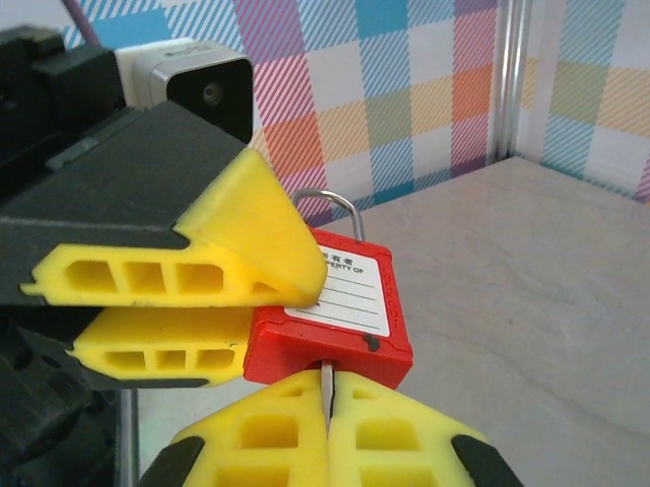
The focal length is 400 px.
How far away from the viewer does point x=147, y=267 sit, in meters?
0.082 meters
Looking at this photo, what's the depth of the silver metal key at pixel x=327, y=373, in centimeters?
8.6 centimeters
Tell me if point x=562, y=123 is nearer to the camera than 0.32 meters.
no
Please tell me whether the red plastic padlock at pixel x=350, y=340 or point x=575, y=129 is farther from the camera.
point x=575, y=129
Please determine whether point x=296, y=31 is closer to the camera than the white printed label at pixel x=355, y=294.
no
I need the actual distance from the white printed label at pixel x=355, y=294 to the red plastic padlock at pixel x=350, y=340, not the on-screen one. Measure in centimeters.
1.6 centimeters
